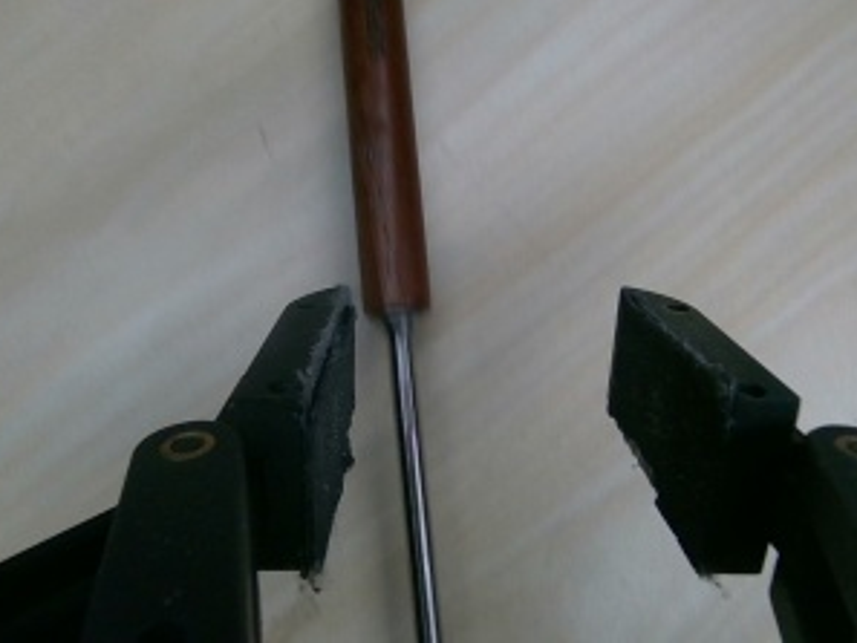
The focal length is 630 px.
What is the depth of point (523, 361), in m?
0.165
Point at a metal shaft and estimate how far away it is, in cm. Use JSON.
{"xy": [396, 318], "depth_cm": 15.5}
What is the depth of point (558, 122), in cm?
17.4
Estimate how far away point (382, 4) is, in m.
0.163
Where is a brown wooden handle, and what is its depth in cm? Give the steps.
Pixel: (385, 180)
Edges: (350, 133), (413, 127)
Apparent size = √((413 − 350)² + (133 − 127)²) = 63 px
Physical size ≈ 1.6 cm
Distance from the camera = focal length × physical size ÷ apparent size = 630 × 1.6 ÷ 63 = 16.0 cm
